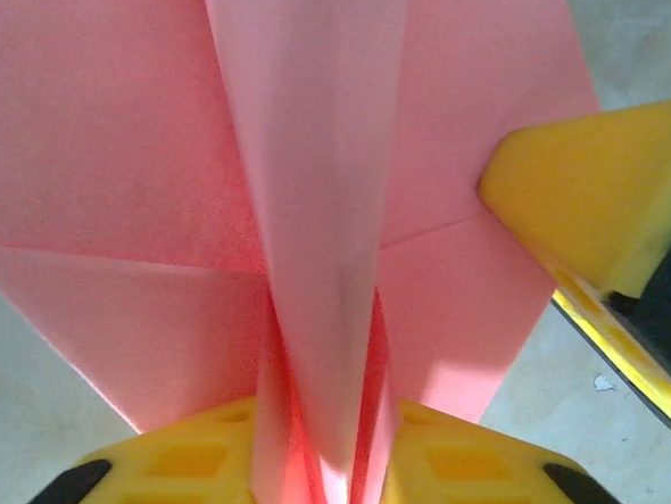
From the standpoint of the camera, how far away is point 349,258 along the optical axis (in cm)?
8.4

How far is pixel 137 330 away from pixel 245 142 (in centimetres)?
4.4

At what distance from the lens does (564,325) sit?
13.8cm

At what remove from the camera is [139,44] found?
84mm

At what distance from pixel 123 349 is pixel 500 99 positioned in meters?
0.107

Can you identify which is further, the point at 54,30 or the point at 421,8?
the point at 421,8

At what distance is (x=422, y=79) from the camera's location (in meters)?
0.106

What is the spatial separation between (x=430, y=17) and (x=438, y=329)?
0.072 m

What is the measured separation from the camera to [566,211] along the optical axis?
0.076m

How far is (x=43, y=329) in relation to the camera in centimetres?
8.5

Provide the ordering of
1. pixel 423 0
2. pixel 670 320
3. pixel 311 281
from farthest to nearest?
pixel 423 0, pixel 311 281, pixel 670 320

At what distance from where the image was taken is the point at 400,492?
6.0cm

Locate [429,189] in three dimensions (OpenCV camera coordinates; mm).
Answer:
(22, -15, 106)

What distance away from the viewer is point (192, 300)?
92 millimetres

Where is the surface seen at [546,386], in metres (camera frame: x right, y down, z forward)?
(0.066, 0.042, 0.140)

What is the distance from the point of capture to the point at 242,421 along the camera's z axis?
7.7cm

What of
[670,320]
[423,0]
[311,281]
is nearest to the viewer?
[670,320]

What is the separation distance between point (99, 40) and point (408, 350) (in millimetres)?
88

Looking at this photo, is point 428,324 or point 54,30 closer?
point 54,30

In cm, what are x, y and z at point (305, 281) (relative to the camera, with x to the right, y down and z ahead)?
(-0.6, 0.5, 8.2)

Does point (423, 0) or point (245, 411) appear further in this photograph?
point (423, 0)

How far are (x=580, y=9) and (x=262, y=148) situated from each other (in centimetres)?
9.9
